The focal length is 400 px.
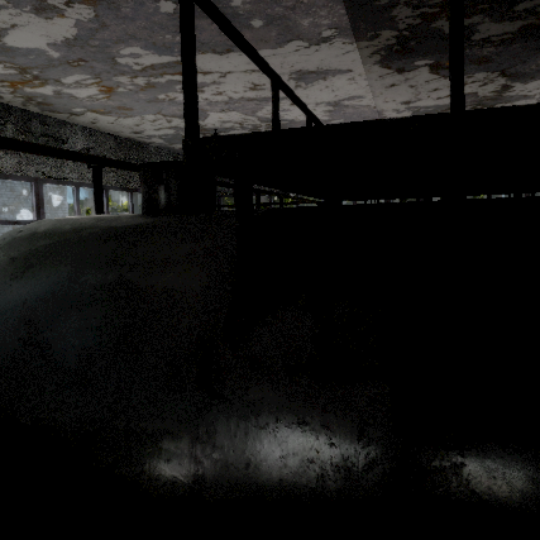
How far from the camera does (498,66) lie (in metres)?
8.42

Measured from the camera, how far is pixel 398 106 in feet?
37.4

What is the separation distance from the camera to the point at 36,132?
37.2 ft

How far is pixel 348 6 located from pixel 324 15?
43cm

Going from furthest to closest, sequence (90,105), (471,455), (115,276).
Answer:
(90,105)
(115,276)
(471,455)

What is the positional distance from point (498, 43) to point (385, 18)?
268cm

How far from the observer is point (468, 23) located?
256 inches

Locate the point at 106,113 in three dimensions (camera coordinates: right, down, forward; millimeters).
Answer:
(-4644, -4516, 11533)

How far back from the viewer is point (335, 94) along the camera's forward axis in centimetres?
1015

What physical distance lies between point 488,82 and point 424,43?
3.33 metres

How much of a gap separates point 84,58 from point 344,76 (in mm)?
5430

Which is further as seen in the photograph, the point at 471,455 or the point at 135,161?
the point at 135,161

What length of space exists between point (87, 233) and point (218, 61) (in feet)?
19.7

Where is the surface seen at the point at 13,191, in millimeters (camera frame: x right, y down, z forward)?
(-22620, -7056, 36449)

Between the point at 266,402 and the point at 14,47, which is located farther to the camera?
the point at 14,47

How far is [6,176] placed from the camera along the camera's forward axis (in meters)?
10.7

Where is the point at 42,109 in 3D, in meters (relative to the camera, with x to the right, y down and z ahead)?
(-6.18, -4.41, 11.06)

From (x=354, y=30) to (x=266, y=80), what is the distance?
282cm

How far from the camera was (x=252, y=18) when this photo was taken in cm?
628

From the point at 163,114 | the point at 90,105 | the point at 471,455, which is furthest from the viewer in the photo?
the point at 163,114

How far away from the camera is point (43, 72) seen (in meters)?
8.46

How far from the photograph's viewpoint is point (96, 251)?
312 cm

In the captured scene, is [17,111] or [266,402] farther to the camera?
[17,111]
